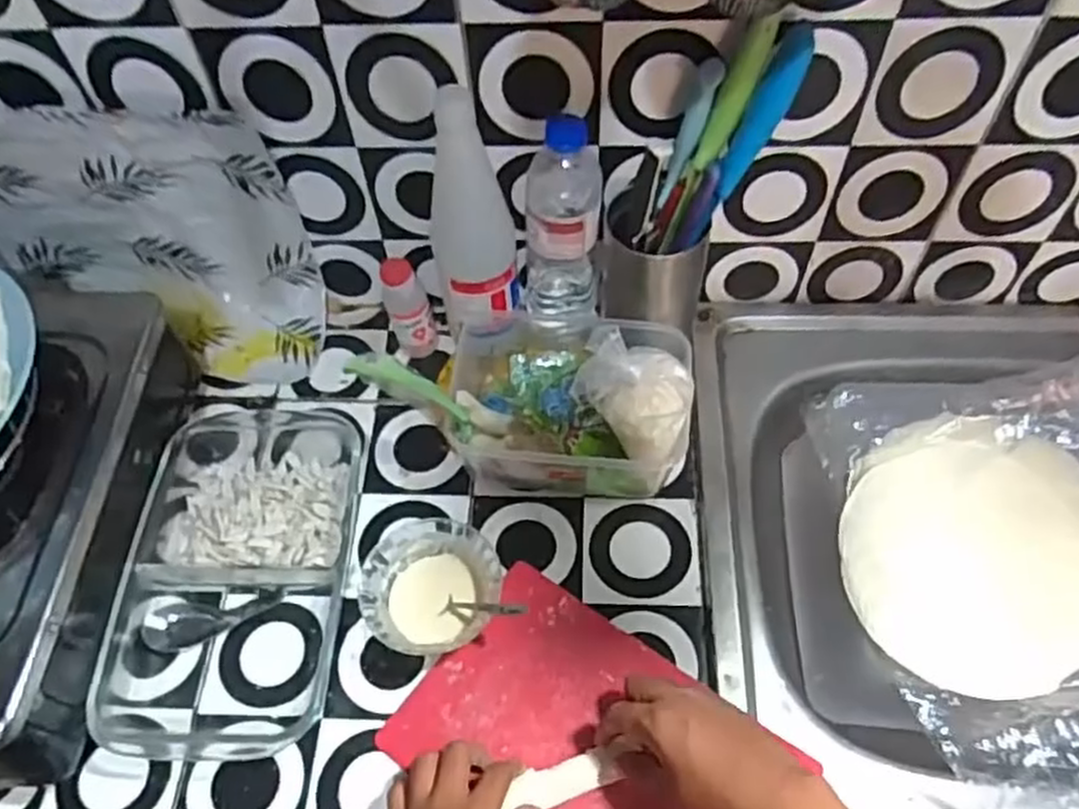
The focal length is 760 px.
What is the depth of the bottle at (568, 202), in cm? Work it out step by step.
Opposite edges: (564, 112), (562, 316)
Real size ≈ 17.6 cm
Size in the image = √((564 - 562)² + (316 - 112)²) = 204 px
Distance = focal length × real size / size in the image = 760 × 17.6 / 204 = 65.6 cm
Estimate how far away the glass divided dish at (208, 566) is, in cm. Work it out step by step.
Opposite edges: (260, 410), (195, 762)
Real size ≈ 30.2 cm
Size in the image = √((260 - 195)² + (762 - 410)²) = 358 px
Distance = focal length × real size / size in the image = 760 × 30.2 / 358 = 64.1 cm
